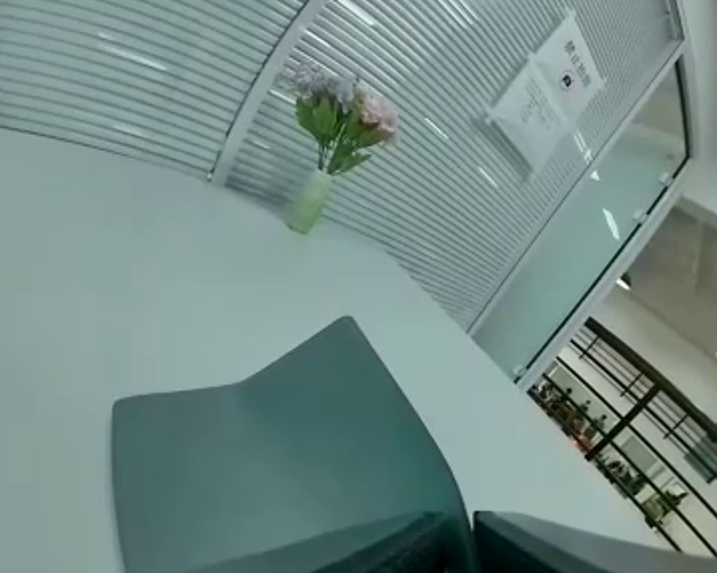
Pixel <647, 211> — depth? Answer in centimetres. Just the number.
140.8
